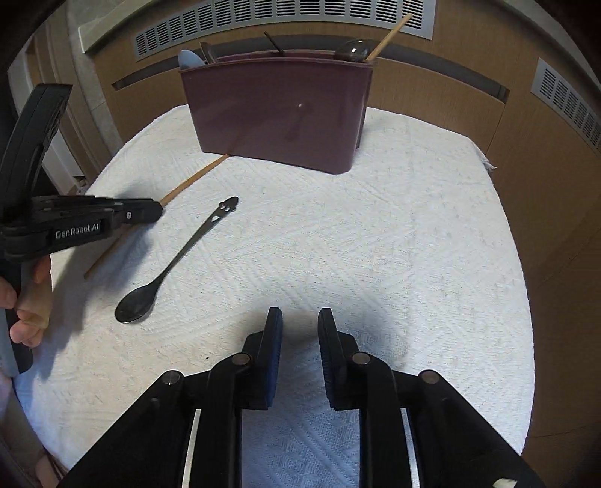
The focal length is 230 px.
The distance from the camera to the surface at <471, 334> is 5 inches.
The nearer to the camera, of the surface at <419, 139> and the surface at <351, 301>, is the surface at <351, 301>.
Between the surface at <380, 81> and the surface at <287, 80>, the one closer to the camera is the surface at <287, 80>.
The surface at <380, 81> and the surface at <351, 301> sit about 14 inches from each other.
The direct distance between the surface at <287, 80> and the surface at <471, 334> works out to 9 inches.
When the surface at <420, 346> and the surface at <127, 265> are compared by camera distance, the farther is the surface at <127, 265>.
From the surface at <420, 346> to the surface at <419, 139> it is 10 inches.
